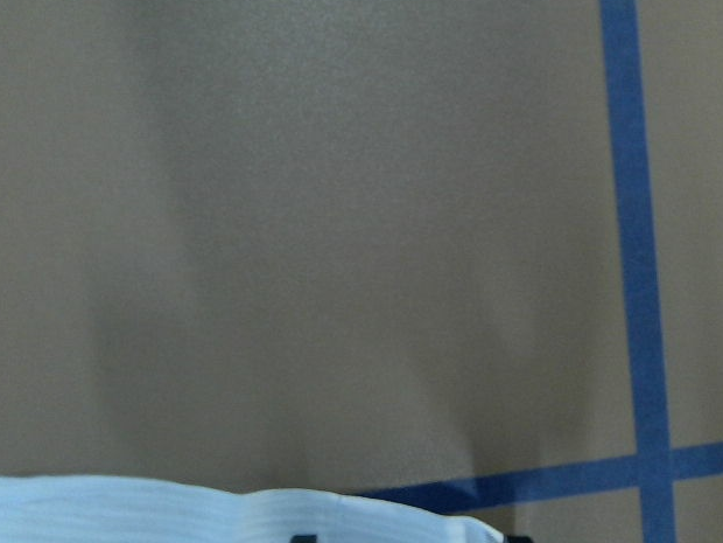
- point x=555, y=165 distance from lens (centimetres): 15.1
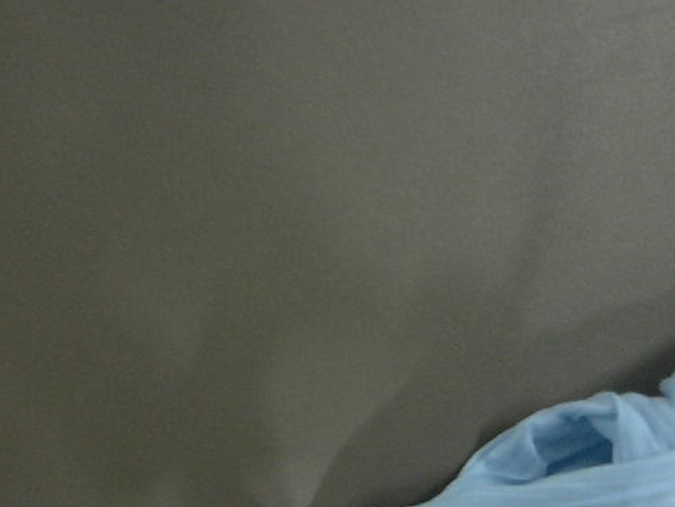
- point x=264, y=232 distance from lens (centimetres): 15.1
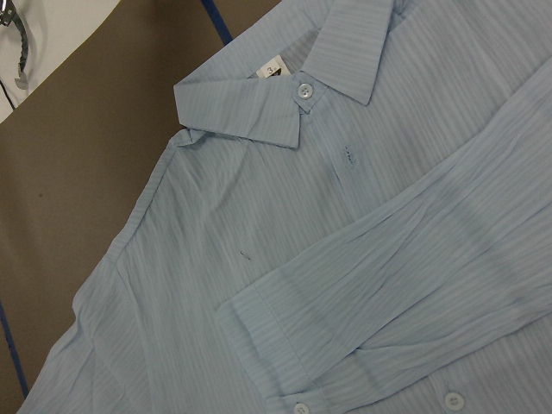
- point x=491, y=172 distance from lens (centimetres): 27.4
